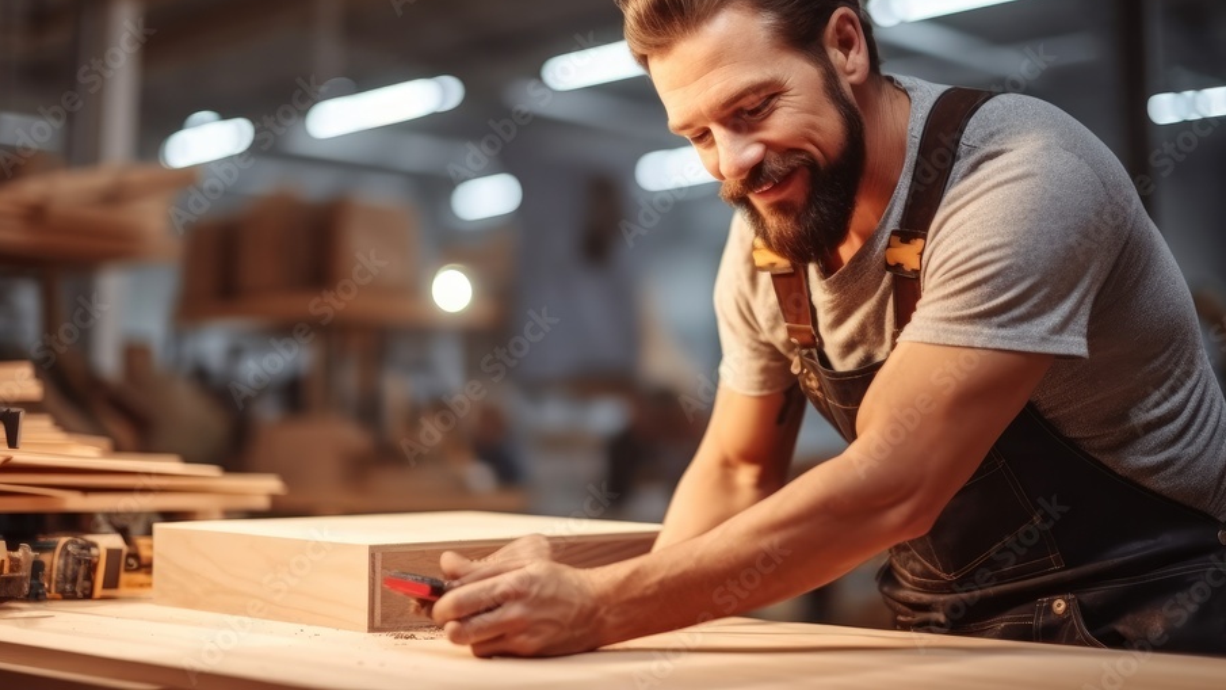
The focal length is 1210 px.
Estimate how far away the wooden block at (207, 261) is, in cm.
415.2
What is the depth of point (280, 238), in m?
4.043
